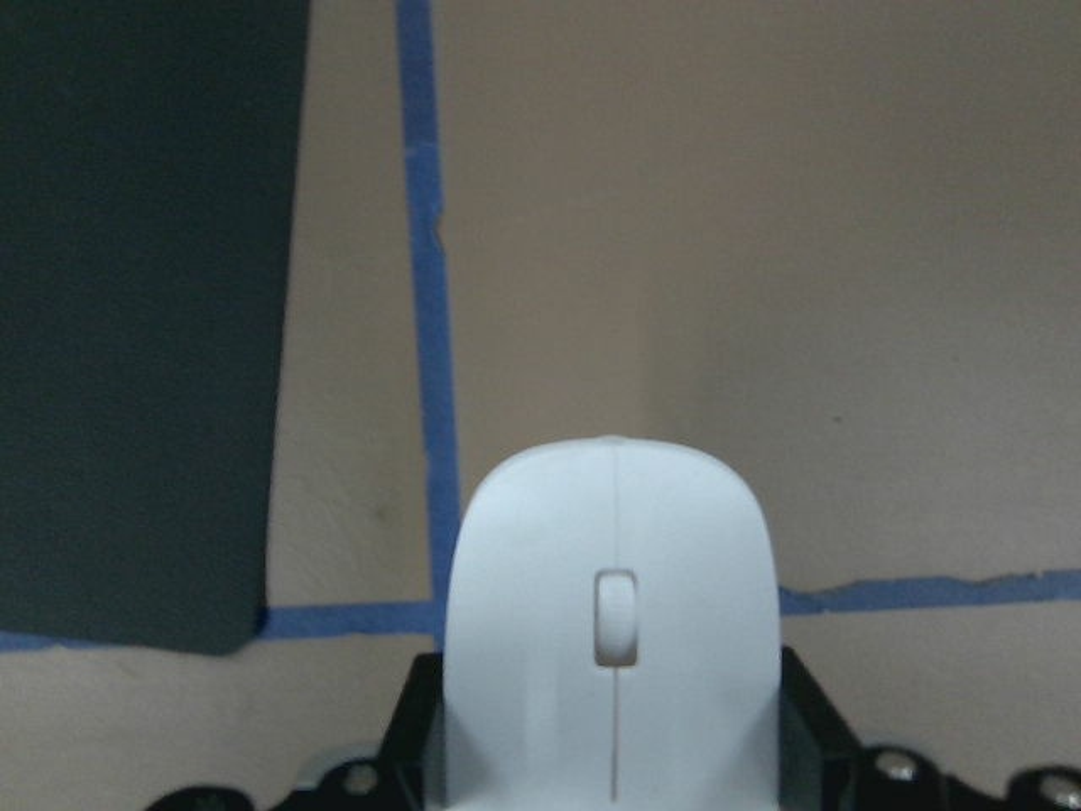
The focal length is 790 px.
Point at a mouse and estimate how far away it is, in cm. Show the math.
Location: (613, 646)
Edges: (446, 623), (777, 623)
Apparent span = 777 - 446 = 331 px
Real span ~ 5.6 cm
Depth = focal length * real span / apparent span = 790 * 5.6 / 331 = 13.4 cm
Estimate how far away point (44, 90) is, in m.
0.214
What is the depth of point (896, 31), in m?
0.228
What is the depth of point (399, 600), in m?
0.235
